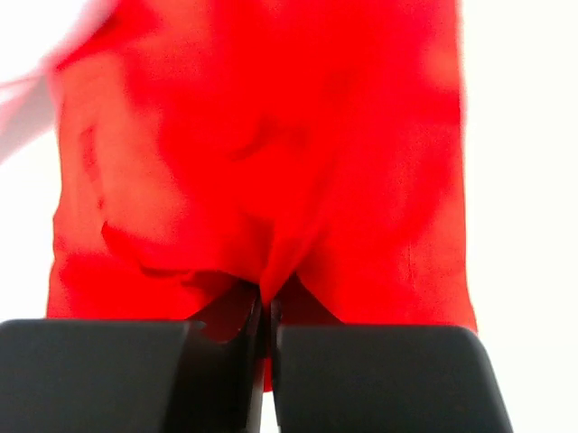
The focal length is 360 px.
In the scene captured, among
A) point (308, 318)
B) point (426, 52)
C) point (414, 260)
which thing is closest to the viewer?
point (308, 318)

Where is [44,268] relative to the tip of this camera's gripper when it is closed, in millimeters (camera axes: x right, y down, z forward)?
(-103, 4, 7)

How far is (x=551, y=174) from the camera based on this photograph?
0.122m

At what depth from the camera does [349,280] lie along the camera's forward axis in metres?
0.130

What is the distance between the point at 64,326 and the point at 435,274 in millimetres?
130

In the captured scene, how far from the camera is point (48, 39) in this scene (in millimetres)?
112

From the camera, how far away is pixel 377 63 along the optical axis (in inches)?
4.48

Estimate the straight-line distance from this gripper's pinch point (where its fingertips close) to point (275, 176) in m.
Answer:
0.042

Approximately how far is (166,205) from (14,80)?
66 mm

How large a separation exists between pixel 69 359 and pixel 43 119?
0.422 feet

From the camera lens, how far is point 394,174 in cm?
12.3

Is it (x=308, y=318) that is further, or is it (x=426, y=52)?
(x=426, y=52)

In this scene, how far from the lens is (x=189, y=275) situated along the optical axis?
124 millimetres

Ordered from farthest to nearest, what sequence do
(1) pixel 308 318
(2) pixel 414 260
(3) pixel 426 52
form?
1. (2) pixel 414 260
2. (3) pixel 426 52
3. (1) pixel 308 318

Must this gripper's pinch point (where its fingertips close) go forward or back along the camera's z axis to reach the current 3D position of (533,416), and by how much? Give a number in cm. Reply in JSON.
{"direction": "forward", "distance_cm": 2.5}

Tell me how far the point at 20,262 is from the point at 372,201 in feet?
0.510

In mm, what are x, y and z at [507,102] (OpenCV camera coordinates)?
(70, -38, 112)

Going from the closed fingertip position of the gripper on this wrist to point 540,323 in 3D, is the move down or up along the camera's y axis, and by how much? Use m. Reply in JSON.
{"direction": "down", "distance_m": 0.027}

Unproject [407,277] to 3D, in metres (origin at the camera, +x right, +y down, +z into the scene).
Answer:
(0.045, 0.021, 0.135)

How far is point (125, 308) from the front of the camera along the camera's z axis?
12.6cm

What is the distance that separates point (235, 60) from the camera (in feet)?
0.372

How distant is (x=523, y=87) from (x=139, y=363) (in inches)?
5.09

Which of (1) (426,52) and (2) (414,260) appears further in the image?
(2) (414,260)

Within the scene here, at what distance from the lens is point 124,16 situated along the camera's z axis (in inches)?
4.44

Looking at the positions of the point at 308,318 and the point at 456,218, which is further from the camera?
the point at 456,218

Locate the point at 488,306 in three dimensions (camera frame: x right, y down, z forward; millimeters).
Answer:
(84, 36, 148)

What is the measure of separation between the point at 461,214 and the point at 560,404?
0.120m
